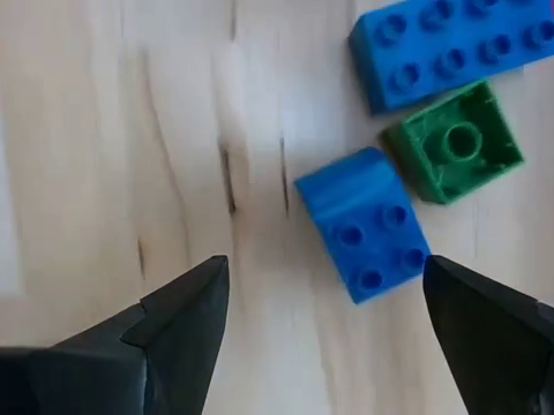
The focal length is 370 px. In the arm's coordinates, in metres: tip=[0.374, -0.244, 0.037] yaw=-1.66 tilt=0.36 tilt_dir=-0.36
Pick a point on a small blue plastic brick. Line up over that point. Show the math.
Small blue plastic brick: pixel (354, 195)
Going straight down, the gripper lands at: (307, 255)
Gap right in the image ≈ 0.012 m
Gap up in the image ≈ 0.023 m
Image right, in the arm's axes = (cos(yaw), sin(yaw)) = (cos(-1.66), sin(-1.66)) = (-0.089, -0.996)
Image up, in the arm's axes = (-sin(yaw), cos(yaw)) = (0.996, -0.089)
Move = gap right × image right + gap up × image up = 0.012 × (-0.089, -0.996) + 0.023 × (0.996, -0.089) = (0.022, -0.014) m
New position = tip + move = (0.374, -0.244) + (0.022, -0.014) = (0.396, -0.258) m
Length of the move = √(0.022² + (-0.014)²) = 0.026 m
Lined up to begin with (within 0.02 m)? 0.026 ≥ 0.02, so no
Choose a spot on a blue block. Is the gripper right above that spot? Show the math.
Blue block: pixel (431, 45)
Going straight down, the gripper lands at: (307, 255)
Gap right in the image ≈ 0.037 m
Gap up in the image ≈ 0.073 m
Image right, in the arm's axes = (cos(yaw), sin(yaw)) = (cos(-1.66), sin(-1.66)) = (-0.089, -0.996)
Image up, in the arm's axes = (-sin(yaw), cos(yaw)) = (0.996, -0.089)
Move = gap right × image right + gap up × image up = 0.037 × (-0.089, -0.996) + 0.073 × (0.996, -0.089) = (0.069, -0.043) m
New position = tip + move = (0.374, -0.244) + (0.069, -0.043) = (0.443, -0.287) m
Length of the move = √(0.069² + (-0.043)²) = 0.081 m
Lined up (within 0.02 m)? 0.081 ≥ 0.02, so no
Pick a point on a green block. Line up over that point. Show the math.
Green block: pixel (451, 144)
Going straight down, the gripper lands at: (307, 255)
Gap right in the image ≈ 0.046 m
Gap up in the image ≈ 0.040 m
Image right, in the arm's axes = (cos(yaw), sin(yaw)) = (cos(-1.66), sin(-1.66)) = (-0.089, -0.996)
Image up, in the arm's axes = (-sin(yaw), cos(yaw)) = (0.996, -0.089)
Move = gap right × image right + gap up × image up = 0.046 × (-0.089, -0.996) + 0.040 × (0.996, -0.089) = (0.036, -0.049) m
New position = tip + move = (0.374, -0.244) + (0.036, -0.049) = (0.410, -0.293) m
Length of the move = √(0.036² + (-0.049)²) = 0.061 m
Lined up to begin with (within 0.02 m)? 0.061 ≥ 0.02, so no
